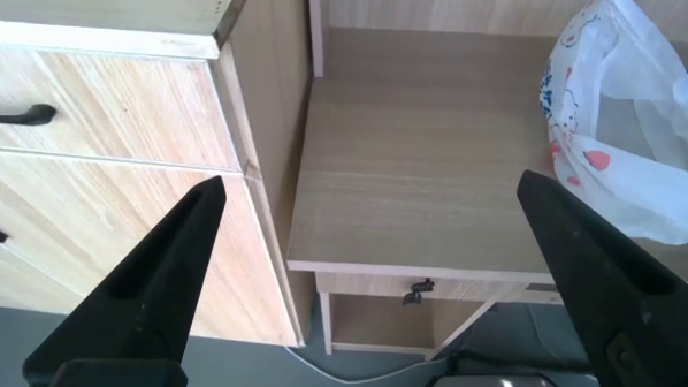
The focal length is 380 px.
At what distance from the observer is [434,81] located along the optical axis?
24.22 inches

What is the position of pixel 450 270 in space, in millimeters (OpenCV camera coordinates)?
(117, 86, 431)

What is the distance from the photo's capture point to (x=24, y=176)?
1.322 ft

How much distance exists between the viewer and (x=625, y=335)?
84 millimetres

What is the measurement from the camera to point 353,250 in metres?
0.439

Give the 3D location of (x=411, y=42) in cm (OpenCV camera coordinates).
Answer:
(11.4, -25.9, 67.2)

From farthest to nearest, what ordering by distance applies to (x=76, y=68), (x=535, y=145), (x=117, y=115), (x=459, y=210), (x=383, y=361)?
1. (x=383, y=361)
2. (x=535, y=145)
3. (x=459, y=210)
4. (x=117, y=115)
5. (x=76, y=68)

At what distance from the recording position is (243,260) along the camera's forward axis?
21.02 inches

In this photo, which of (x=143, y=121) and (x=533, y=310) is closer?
(x=143, y=121)

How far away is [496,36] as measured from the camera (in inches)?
27.12

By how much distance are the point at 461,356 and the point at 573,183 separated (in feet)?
2.309

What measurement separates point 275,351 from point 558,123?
2.823 feet

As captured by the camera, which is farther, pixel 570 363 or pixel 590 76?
pixel 570 363

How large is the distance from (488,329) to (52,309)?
3.764ft

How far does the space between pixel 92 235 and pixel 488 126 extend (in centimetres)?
57.4

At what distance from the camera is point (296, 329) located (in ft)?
2.789

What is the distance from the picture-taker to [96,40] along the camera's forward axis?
254 mm

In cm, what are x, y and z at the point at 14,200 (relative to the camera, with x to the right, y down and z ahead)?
(-40.0, 0.9, 45.2)

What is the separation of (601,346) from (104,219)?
1.714 feet

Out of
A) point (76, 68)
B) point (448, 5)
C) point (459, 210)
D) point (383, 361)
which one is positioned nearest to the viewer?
point (76, 68)

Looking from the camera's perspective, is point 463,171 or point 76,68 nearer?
point 76,68

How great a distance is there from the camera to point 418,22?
676 mm

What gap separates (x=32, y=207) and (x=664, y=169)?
718 mm
